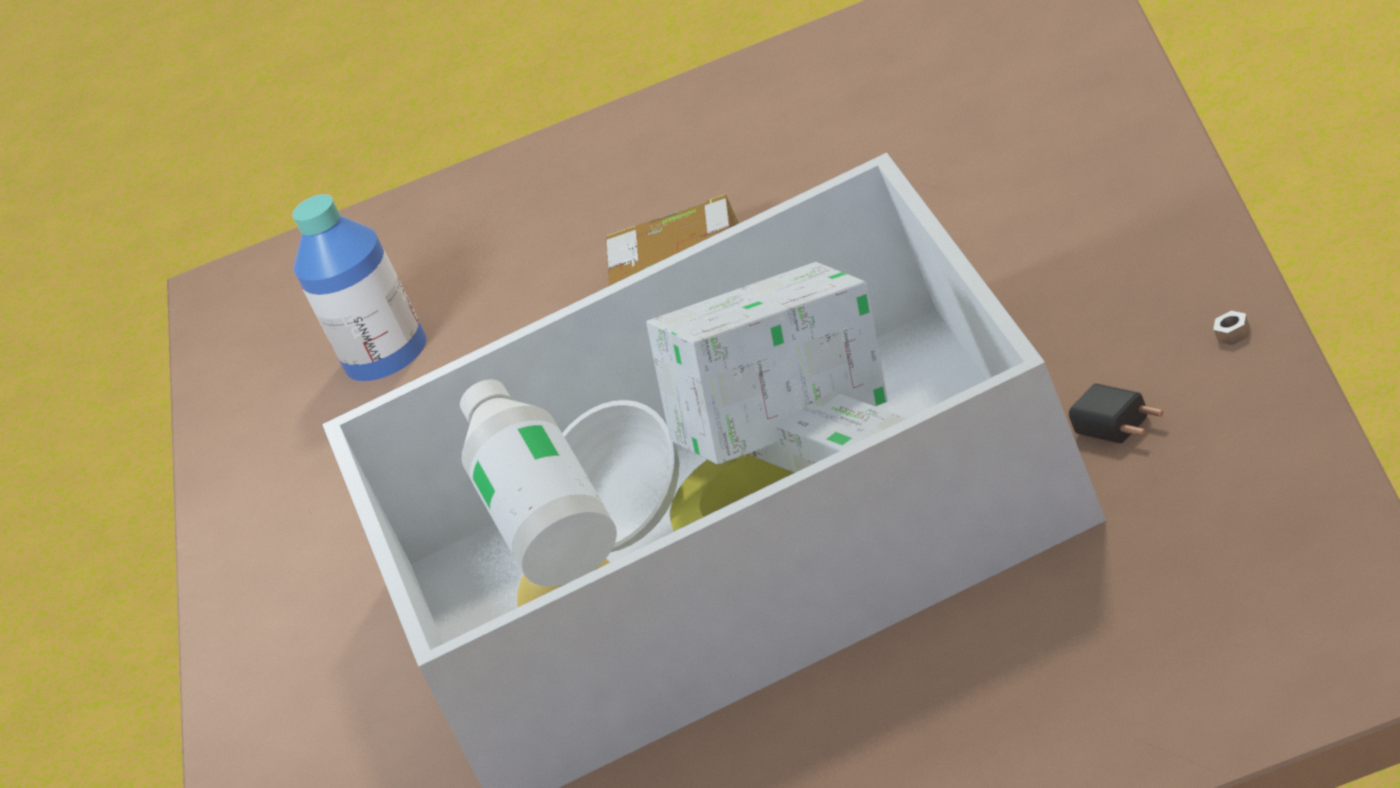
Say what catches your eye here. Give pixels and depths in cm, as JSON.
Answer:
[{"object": "box", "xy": [764, 358], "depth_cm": 237.4}, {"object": "plug", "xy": [1110, 413], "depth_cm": 239.2}]

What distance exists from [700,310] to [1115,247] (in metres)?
0.325

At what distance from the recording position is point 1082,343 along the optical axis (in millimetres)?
2501

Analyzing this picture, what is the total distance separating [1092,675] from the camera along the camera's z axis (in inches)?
87.83

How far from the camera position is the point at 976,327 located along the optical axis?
242.8 cm

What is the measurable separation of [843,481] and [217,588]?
0.545m

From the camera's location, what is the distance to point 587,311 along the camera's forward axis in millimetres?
2520

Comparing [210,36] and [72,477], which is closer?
[72,477]

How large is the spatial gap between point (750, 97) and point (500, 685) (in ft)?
2.484

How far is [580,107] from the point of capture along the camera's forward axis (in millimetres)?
4604

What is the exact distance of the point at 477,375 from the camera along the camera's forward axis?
8.267 feet

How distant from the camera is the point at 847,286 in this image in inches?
94.19

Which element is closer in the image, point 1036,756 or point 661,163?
point 1036,756

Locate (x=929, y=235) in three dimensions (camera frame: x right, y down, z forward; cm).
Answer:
(14.2, -9.8, 243.9)

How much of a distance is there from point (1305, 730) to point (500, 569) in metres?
0.608

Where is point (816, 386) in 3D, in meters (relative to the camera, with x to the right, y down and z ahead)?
(0.071, -0.005, 2.396)

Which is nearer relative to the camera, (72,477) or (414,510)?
(414,510)

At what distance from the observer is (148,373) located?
4.466m
